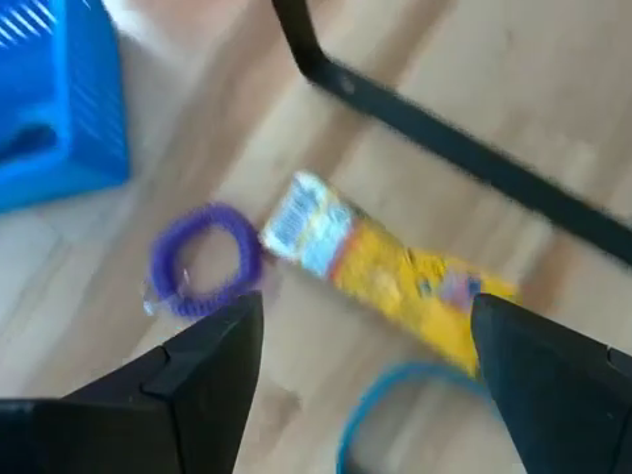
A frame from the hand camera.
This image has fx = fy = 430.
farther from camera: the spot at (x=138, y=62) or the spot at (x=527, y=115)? spot at (x=138, y=62)
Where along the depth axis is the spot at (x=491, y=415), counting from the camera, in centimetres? 15.9
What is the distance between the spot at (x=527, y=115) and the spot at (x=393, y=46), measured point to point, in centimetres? 6.7
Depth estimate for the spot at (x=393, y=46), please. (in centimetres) 19.4
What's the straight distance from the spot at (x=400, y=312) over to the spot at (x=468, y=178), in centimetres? 6.5
